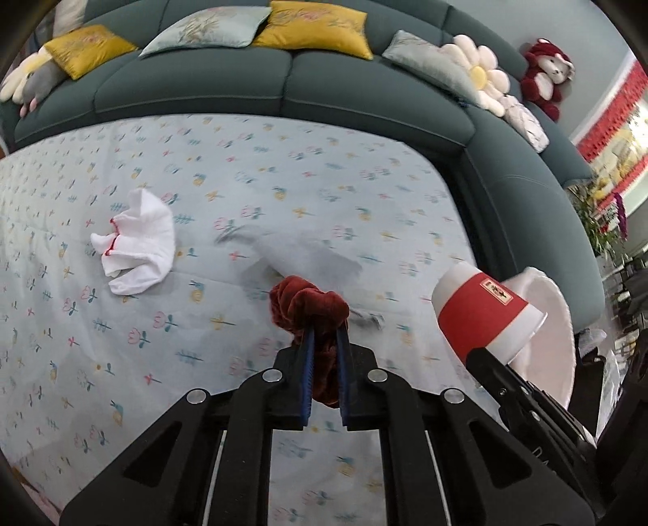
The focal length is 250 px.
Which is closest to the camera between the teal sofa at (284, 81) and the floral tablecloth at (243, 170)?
The nearer one is the floral tablecloth.
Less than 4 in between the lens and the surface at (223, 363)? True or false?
False.
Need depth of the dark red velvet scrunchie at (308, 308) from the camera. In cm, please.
Somewhere near 11.3 cm.
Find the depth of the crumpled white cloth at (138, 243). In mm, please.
177 mm.
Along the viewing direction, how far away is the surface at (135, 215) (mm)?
I'd estimate 169 mm.
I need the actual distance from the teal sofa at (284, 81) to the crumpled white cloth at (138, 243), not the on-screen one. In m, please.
Close to 0.655 m.
